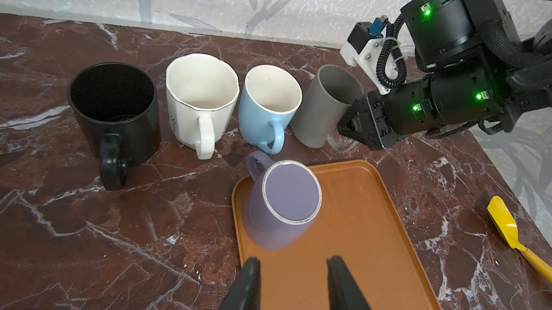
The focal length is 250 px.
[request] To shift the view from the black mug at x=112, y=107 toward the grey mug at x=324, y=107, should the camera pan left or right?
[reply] right
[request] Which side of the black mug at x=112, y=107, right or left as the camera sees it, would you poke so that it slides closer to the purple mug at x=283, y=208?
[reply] left
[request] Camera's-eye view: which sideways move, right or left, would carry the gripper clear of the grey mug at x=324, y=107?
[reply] left
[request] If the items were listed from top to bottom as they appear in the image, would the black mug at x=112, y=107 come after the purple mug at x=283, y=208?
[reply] no
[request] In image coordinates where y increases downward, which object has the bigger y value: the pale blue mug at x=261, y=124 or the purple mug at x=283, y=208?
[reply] the purple mug
